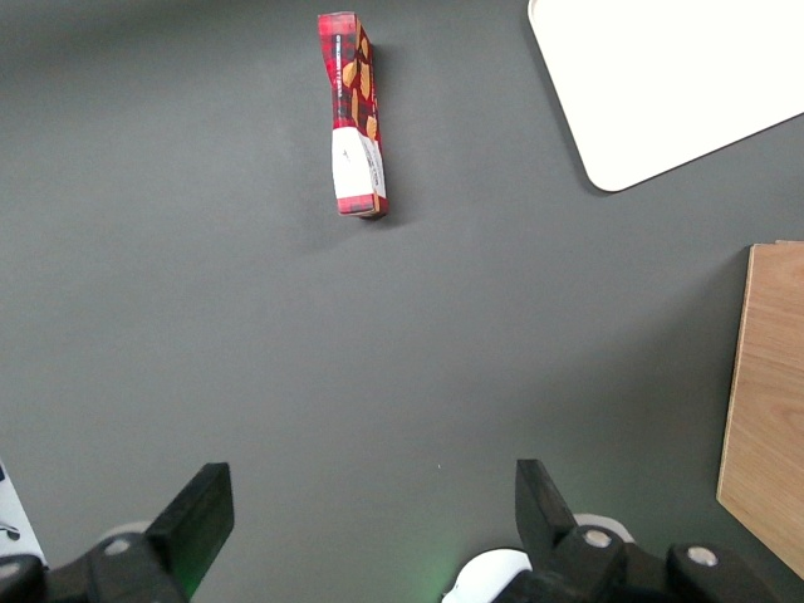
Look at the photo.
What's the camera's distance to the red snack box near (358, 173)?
543 mm
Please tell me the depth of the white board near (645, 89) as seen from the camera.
595 mm
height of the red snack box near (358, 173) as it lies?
92 mm
